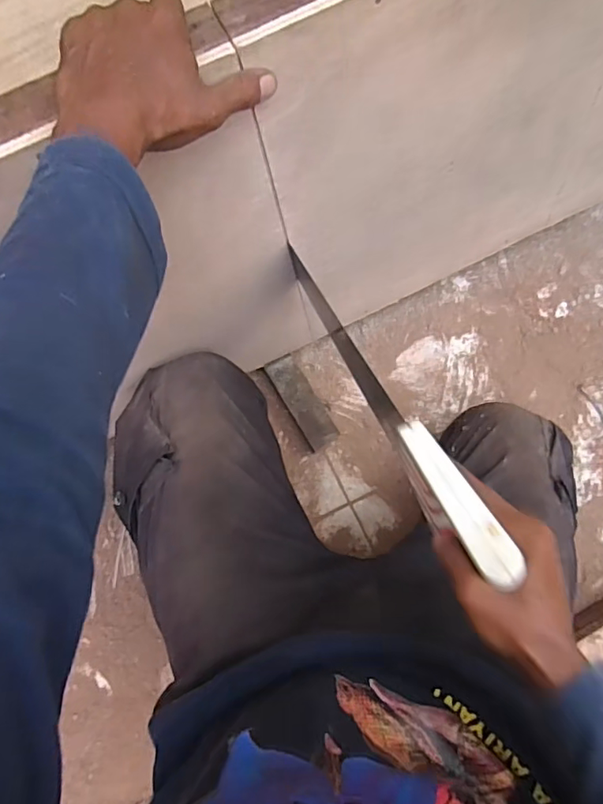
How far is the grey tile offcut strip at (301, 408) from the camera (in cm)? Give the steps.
Endpoints: (277, 359), (327, 444)
Actual size ≈ 13.3 cm
Size in pixels = √((327 - 277)² + (444 - 359)²) = 99 px
Focal length ≈ 540 px
Distance = focal length × actual size / size in pixels = 540 × 13.3 / 99 = 72.5 cm
